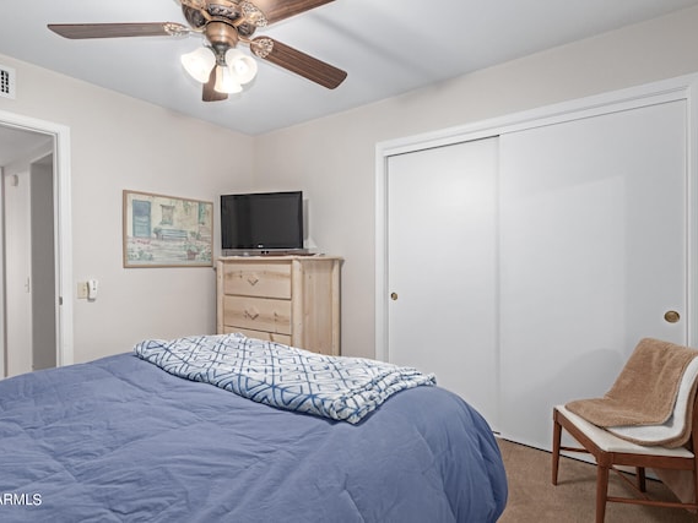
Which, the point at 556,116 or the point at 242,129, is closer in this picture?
the point at 556,116

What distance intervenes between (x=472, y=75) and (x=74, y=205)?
2.80 meters

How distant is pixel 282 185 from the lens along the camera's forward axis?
12.7 feet

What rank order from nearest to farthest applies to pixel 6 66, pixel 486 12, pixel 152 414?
pixel 152 414 → pixel 486 12 → pixel 6 66

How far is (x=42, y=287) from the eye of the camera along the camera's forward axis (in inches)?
156

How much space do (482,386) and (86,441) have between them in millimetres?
2402

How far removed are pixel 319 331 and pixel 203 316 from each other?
1.10 metres

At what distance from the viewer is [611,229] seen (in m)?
2.31

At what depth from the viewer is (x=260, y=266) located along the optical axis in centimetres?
327

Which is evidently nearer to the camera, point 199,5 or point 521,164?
point 199,5

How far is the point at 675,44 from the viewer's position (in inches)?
84.0

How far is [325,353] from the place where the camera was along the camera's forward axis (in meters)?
3.32

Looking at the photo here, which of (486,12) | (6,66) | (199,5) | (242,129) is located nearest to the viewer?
(199,5)

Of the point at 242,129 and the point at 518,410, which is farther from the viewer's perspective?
the point at 242,129

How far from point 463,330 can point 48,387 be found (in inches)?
91.9

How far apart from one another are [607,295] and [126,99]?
11.3 feet

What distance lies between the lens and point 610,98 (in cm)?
230

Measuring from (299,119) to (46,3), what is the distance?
1.92 meters

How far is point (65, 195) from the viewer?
274cm

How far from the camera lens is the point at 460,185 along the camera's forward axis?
2906 mm

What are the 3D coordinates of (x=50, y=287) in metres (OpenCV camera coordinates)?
(-2.88, 0.25, 4.04)

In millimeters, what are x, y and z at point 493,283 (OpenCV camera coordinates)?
(951, 146, 2752)

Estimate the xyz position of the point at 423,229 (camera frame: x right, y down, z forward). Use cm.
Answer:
(55, -23, 306)
